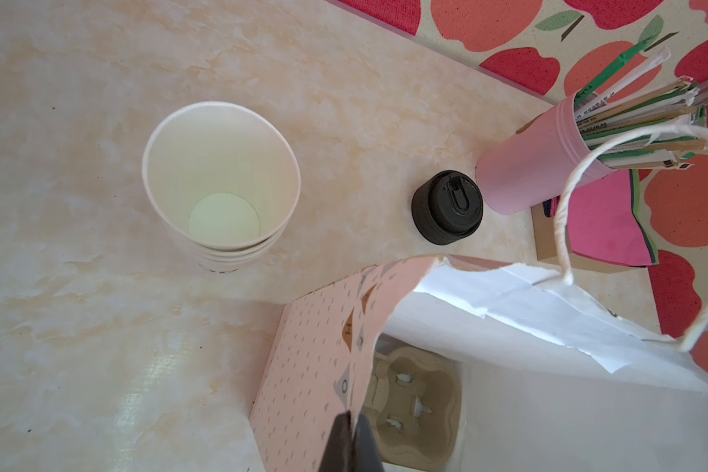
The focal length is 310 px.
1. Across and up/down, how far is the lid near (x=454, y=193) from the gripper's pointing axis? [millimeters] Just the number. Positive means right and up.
[134, -32]
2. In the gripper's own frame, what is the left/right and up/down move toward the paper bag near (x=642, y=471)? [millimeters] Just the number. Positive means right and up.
[177, -109]
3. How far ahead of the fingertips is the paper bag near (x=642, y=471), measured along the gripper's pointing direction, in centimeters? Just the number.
4.9
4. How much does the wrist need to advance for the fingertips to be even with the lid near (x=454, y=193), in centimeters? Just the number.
32.8
